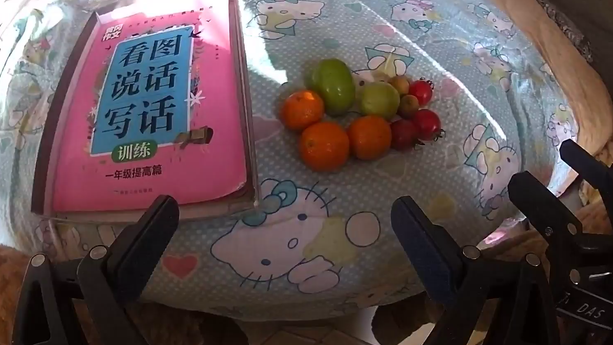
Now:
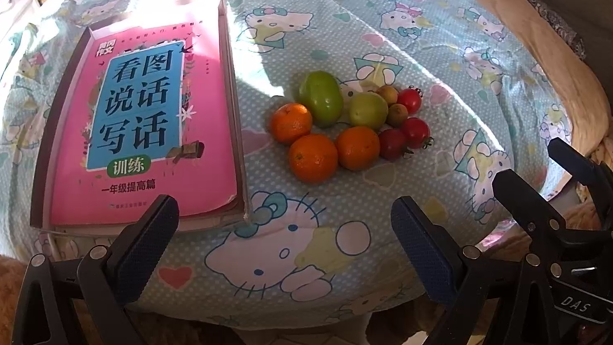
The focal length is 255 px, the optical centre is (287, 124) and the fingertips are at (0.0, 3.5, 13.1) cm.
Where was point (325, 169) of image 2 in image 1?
[336, 157]
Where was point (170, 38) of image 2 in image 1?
[179, 23]
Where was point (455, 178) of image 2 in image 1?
[464, 172]
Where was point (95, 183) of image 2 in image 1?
[99, 169]
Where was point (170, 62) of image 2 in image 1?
[178, 47]
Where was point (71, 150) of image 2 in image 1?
[75, 135]
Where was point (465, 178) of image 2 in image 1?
[474, 173]
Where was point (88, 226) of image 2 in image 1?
[91, 212]
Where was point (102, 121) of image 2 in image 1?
[108, 106]
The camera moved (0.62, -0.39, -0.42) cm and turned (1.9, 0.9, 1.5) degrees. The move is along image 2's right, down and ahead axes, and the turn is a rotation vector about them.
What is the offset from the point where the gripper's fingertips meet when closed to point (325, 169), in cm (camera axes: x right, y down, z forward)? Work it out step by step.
In image 1: (336, 157)
Lens distortion: small
With the camera's turn undone = (336, 157) rotated by (-1.9, -0.9, -1.5) degrees = (333, 164)
Disparity in x = 333 − 325 = 8 px, too small to triangulate
Depth ≈ 19.7 cm
Right of the camera = (x − centre x) × depth / focal length = (325 − 287) × 19.7 / 255 = 2.9 cm
Down from the camera = (y − centre y) × depth / focal length = (169 − 124) × 19.7 / 255 = 3.5 cm
Offset = (right, down, depth) − fingertips = (2.9, 3.5, 19.7) − (0.0, 3.5, 13.1) = (2.9, 0.0, 6.6) cm
Would the fingertips close on that exact spot? no
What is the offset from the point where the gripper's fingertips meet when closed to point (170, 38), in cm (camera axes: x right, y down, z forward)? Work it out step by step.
In image 1: (179, 23)
Lens distortion: too large to triangulate
Depth ≈ 29.4 cm
Right of the camera ≈ -15.1 cm
Down from the camera ≈ -11.2 cm
Offset = (right, down, depth) − fingertips = (-15.1, -11.2, 29.4) − (0.0, 3.5, 13.1) = (-15.1, -14.7, 16.3) cm
Would the fingertips close on that exact spot? no
